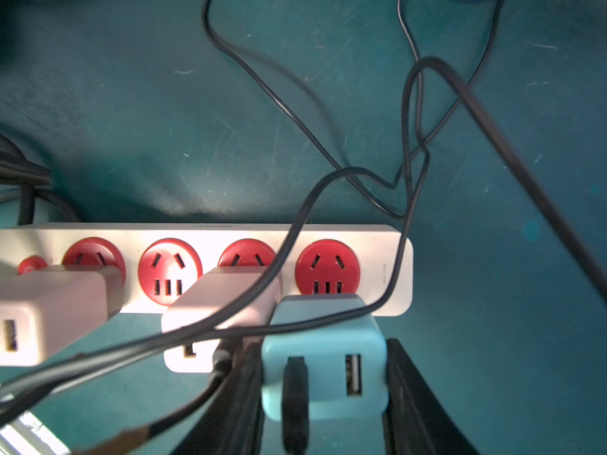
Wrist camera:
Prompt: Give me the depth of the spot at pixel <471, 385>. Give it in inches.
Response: 6.9

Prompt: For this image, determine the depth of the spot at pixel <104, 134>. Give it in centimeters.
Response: 18.2

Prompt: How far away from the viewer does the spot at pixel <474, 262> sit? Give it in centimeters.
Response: 16.8

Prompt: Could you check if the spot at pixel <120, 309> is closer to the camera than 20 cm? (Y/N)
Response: Y

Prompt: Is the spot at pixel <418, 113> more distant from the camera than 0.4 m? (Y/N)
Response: N

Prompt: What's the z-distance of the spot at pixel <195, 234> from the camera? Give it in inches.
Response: 5.8

